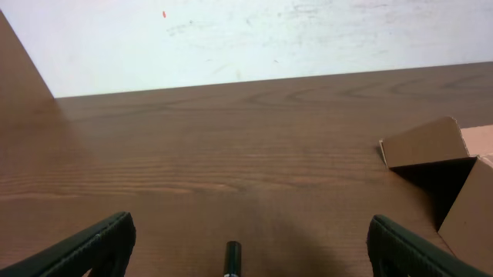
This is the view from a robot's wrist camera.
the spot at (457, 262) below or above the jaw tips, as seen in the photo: below
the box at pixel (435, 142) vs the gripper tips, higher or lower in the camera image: higher
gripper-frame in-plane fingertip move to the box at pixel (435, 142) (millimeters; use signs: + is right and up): +176, -33
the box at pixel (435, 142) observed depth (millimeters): 232
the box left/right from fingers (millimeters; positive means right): +176
